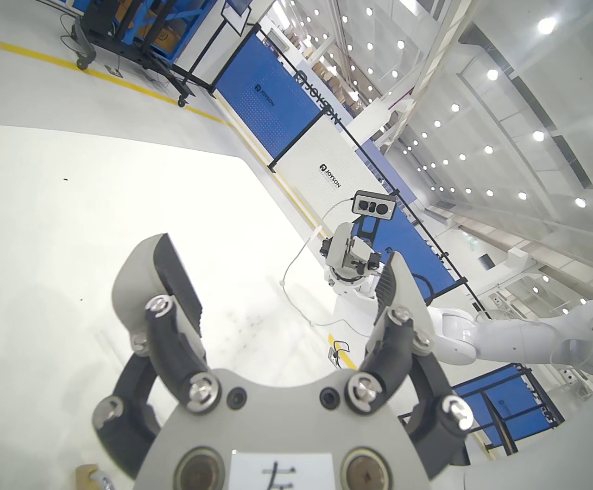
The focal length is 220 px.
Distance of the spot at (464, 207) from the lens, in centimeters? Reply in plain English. The distance between the lens and the spot at (464, 207) is 668.8 centimeters.
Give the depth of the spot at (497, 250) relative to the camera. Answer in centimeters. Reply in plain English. The z-distance from the camera to the spot at (497, 250) is 536.7 centimeters.
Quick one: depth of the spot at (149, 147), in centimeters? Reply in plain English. From the viewpoint of this photo, the spot at (149, 147) is 42.7 centimeters away.
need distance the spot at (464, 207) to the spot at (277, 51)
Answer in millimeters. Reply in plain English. The distance from the spot at (464, 207) to the spot at (277, 51) is 6959 millimeters.
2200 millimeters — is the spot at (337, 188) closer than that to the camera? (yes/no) No
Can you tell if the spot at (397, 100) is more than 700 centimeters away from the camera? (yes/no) No
